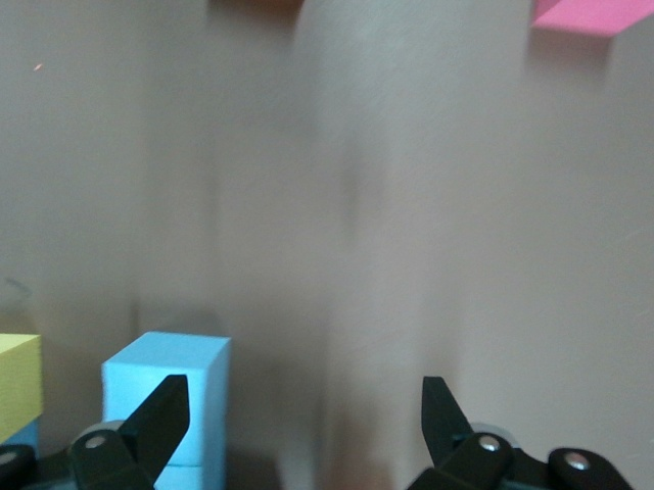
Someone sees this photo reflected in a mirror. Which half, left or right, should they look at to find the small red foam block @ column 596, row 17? Left
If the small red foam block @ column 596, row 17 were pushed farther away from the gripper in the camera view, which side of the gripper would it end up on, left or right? Right
